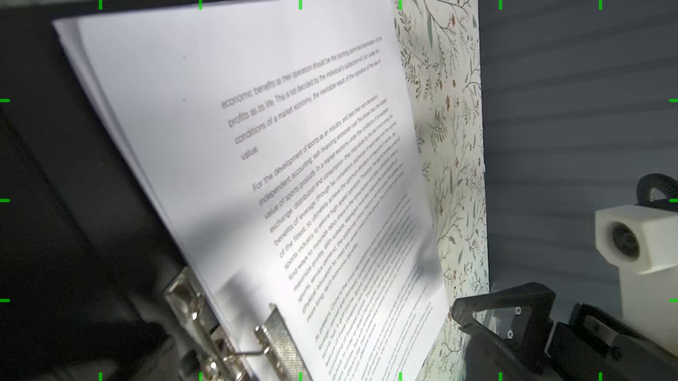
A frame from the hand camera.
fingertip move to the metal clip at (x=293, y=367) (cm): left: 1.2, down: 4.9, forward: 2.8
